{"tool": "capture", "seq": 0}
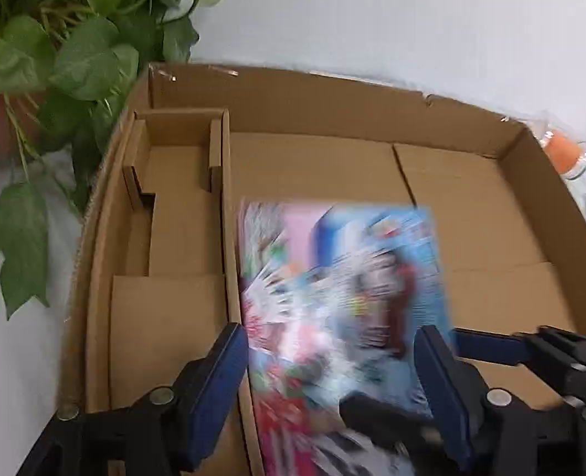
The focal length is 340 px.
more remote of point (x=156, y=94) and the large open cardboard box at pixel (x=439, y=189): the large open cardboard box at pixel (x=439, y=189)
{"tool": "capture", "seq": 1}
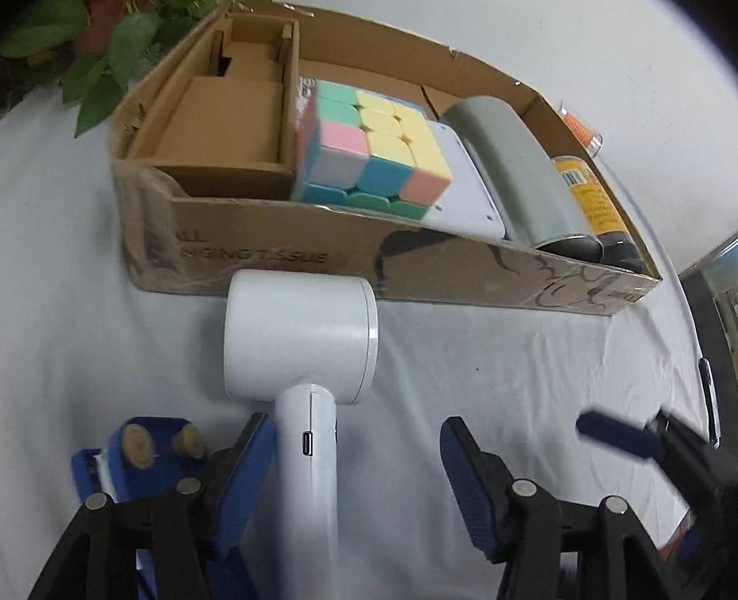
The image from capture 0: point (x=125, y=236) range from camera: 0.18 metres
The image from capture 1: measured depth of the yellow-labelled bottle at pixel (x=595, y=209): 0.22 metres
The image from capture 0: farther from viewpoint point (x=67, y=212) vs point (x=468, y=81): point (x=468, y=81)
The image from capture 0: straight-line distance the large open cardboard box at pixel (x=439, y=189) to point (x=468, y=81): 0.33 metres
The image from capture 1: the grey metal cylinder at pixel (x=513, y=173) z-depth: 0.19 metres
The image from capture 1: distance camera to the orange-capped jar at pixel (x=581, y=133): 0.49 metres
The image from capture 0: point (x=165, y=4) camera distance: 0.25 metres
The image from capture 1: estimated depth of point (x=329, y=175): 0.11 metres
